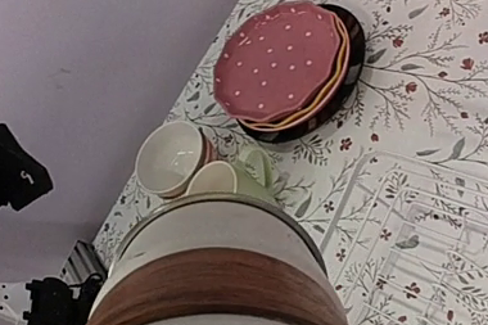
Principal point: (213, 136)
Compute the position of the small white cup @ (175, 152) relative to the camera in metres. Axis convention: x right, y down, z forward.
(-0.056, 0.024, 0.664)
